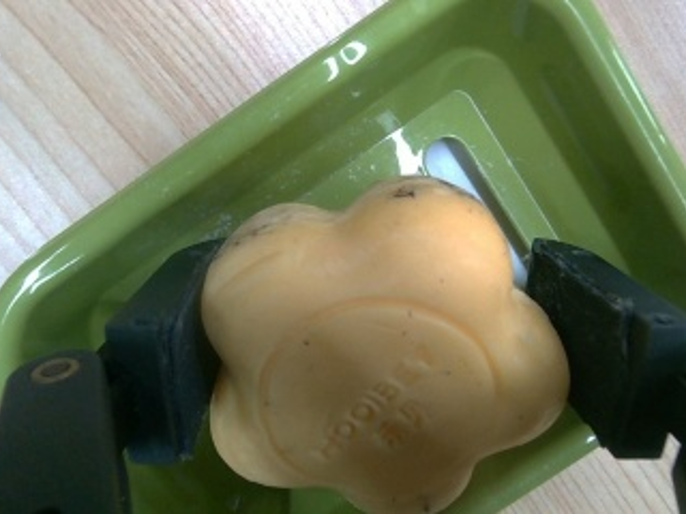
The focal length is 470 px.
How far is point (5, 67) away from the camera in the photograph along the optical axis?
11.4cm

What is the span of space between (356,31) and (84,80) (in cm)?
7.3

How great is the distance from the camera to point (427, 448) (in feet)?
0.21

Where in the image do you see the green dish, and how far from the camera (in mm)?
(672,215), 85 mm

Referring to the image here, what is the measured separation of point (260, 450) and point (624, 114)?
0.277ft

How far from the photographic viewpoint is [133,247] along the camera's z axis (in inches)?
3.55

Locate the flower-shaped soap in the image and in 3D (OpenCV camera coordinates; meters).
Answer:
(382,343), at (0.005, 0.011, 0.060)

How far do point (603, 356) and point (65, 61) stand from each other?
132 mm

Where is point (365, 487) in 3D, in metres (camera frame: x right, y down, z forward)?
(0.003, 0.035, 0.070)

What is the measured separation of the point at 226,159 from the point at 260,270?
0.03 m

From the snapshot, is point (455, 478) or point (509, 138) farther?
point (509, 138)

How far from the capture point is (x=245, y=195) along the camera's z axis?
0.332ft

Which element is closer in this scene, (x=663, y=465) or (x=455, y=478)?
(x=455, y=478)

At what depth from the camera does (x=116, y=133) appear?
0.12 meters

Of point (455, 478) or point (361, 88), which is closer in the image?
point (455, 478)

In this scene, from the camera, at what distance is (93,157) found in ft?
0.38

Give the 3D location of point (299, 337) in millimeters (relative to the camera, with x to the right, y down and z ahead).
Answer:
(-6, 11, 62)

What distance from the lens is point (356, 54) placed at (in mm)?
81

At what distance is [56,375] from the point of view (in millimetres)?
62
